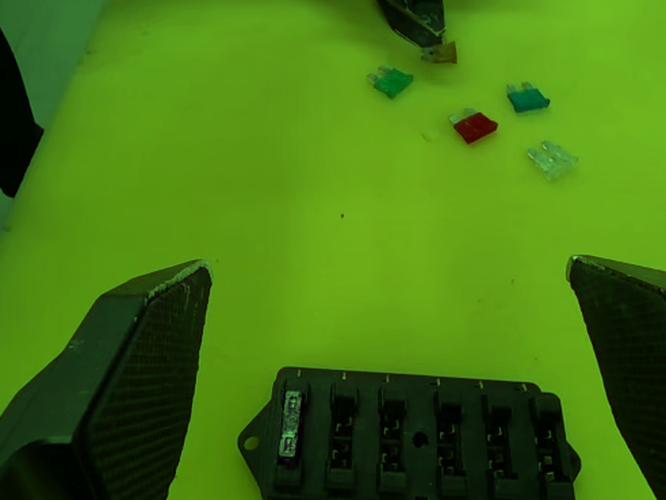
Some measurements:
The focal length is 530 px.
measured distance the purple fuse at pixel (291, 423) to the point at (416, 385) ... 4.0 cm.
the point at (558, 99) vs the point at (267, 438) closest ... The point at (267, 438).
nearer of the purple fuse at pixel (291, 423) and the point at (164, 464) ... The point at (164, 464).
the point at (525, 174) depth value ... 23.9 cm.
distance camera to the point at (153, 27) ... 28.8 cm.
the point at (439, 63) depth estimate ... 27.4 cm.
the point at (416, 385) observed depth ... 16.4 cm.
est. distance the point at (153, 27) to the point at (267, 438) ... 23.2 cm.
